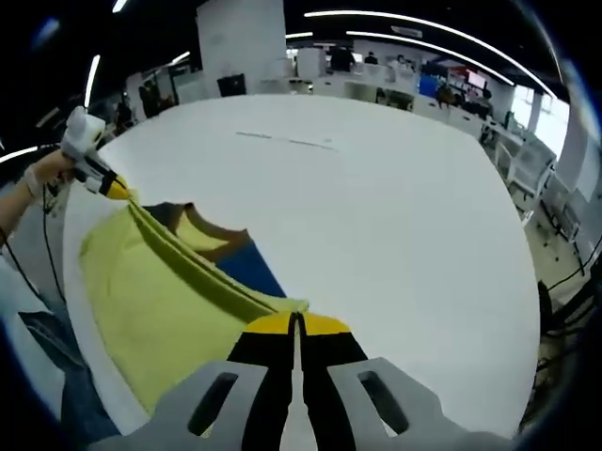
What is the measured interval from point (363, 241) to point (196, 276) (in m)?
0.185

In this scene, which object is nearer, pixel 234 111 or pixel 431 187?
pixel 431 187

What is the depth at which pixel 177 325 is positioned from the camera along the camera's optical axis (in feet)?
0.490

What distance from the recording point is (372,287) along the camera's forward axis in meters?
0.174

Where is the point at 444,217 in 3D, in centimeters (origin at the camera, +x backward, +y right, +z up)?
(-23.3, 21.3, 1.3)

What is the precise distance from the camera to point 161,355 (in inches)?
4.94

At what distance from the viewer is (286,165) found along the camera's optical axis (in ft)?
1.113

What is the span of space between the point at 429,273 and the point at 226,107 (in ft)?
3.409

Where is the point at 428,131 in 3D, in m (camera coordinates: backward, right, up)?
(-0.506, 0.436, 0.318)

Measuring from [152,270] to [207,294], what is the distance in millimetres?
91

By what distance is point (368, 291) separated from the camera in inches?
6.76

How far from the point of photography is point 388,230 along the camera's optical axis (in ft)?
0.733

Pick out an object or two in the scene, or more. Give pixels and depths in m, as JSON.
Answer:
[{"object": "strip", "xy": [283, 139], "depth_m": 0.431}, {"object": "dark blue template", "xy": [253, 270], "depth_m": 0.192}, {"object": "garment", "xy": [141, 309], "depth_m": 0.154}]

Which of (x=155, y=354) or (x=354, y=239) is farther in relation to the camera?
(x=354, y=239)

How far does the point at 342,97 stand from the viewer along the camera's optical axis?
185.4 centimetres

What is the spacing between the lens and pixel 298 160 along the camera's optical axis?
352mm

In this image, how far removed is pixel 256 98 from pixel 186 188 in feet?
2.890

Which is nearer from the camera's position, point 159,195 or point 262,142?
point 159,195
